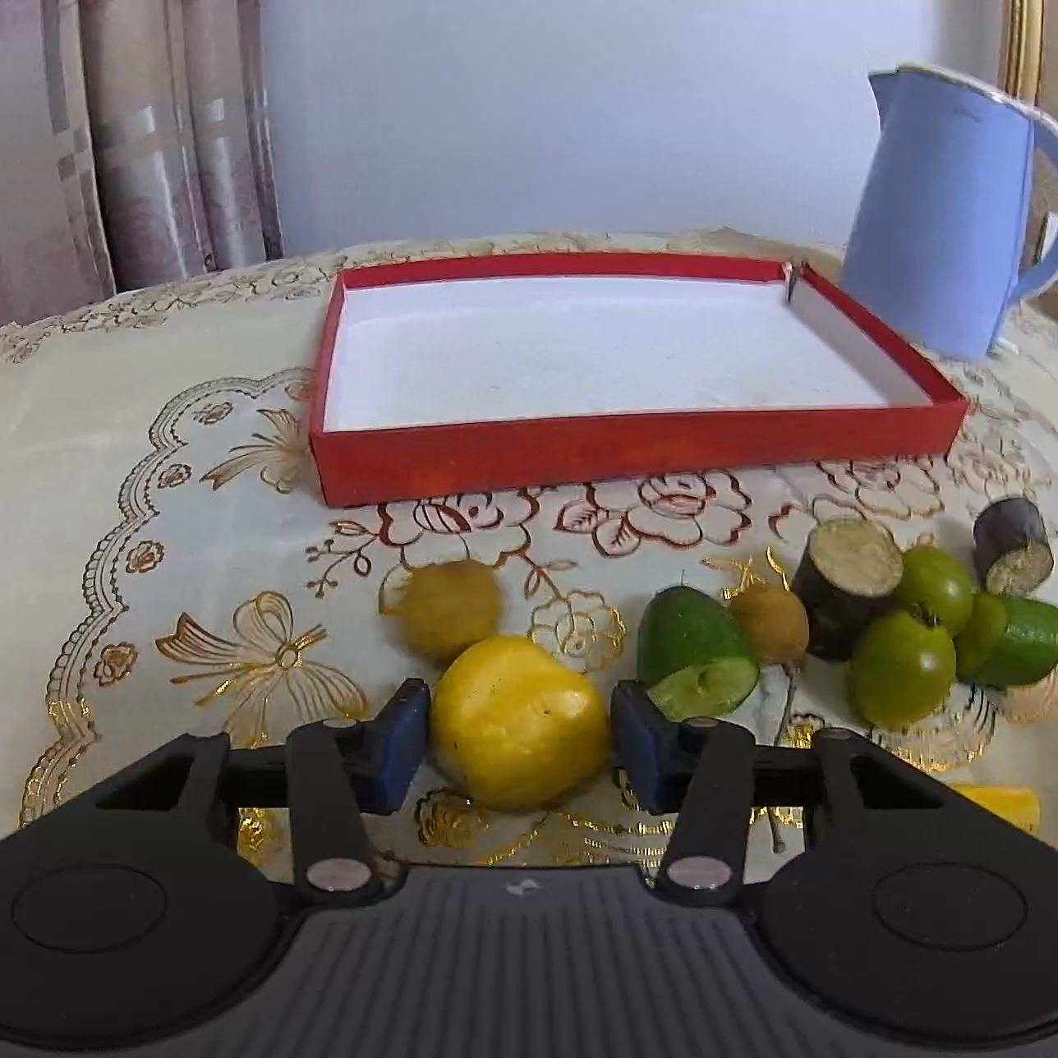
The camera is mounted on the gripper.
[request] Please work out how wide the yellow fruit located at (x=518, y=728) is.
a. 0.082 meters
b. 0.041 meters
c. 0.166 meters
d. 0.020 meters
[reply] b
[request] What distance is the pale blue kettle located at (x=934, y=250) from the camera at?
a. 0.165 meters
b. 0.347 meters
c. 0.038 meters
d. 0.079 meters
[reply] b
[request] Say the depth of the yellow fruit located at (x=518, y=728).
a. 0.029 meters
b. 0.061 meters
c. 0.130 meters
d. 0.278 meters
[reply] c
